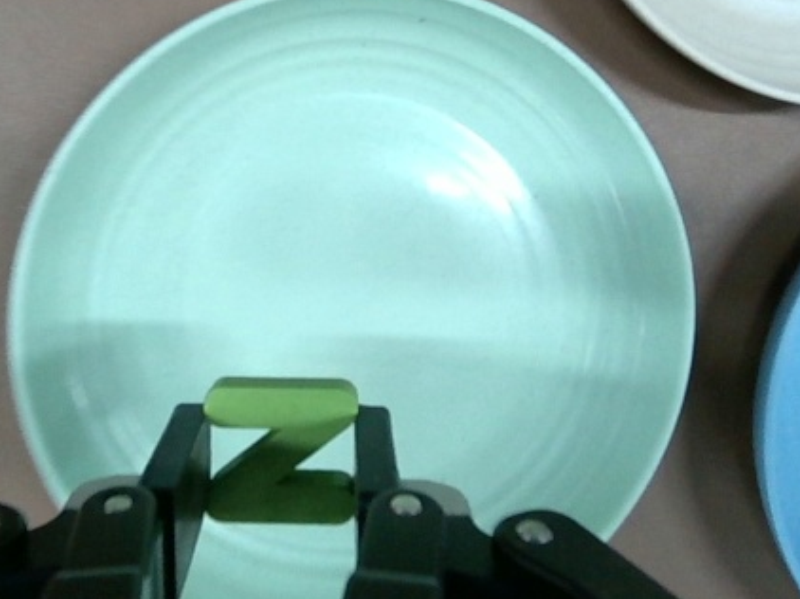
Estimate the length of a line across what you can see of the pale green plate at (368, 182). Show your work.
Real size: about 19.2 cm
Edge pixels: (26, 226), (688, 270)
Apparent size = sqrt((688 - 26)^2 + (270 - 226)^2) = 663 px
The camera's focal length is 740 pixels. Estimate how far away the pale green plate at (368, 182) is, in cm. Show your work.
Distance from the camera = focal length * real size / apparent size = 740 * 19.2 / 663 = 21.4 cm
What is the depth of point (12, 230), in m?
0.229
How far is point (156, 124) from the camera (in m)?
0.215
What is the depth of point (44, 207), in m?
0.196
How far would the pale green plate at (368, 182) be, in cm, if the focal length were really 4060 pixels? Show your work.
Distance from the camera = focal length * real size / apparent size = 4060 * 19.2 / 663 = 117.6 cm
